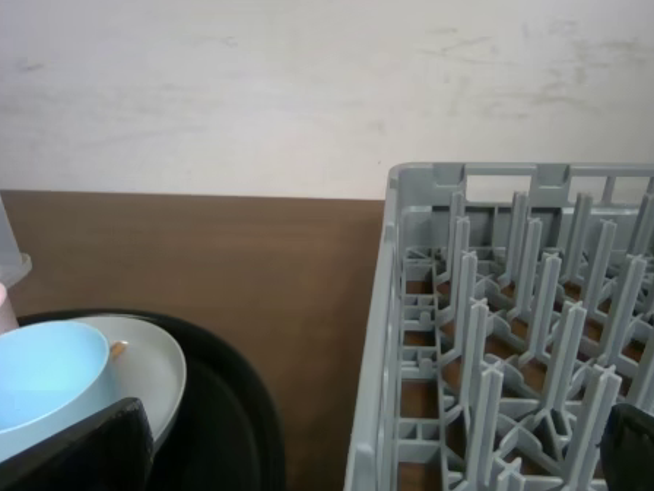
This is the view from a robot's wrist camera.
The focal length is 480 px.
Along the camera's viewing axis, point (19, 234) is 24.0 inches out.
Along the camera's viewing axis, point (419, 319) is 15.0 inches out.
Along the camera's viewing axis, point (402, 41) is 21.0 inches out.
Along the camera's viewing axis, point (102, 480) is 3.3 inches out.
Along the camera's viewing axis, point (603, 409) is 8.3 inches out.
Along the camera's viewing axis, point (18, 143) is 27.8 inches out.
